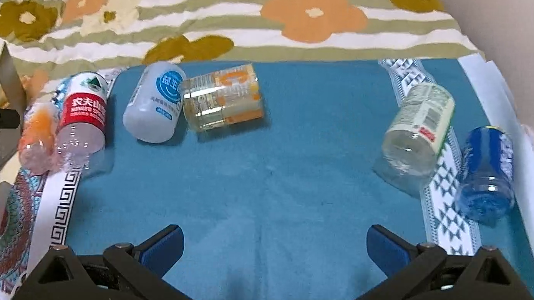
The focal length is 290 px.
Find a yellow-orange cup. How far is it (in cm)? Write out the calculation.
Location: (224, 98)
Endpoints: (183, 107), (259, 90)
Apparent span = √((259 − 183)² + (107 − 90)²) = 78 px
True span ≈ 7.6 cm
Distance from the camera = focal length × true span / apparent span = 290 × 7.6 / 78 = 28.3 cm
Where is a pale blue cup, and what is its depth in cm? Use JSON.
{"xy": [157, 102], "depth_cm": 26.1}
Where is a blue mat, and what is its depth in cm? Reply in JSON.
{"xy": [269, 162], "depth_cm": 28.7}
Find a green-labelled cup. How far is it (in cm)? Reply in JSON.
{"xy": [418, 129], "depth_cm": 23.2}
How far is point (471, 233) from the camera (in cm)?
23.9
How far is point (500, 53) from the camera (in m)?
0.64
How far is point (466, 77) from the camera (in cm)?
34.5
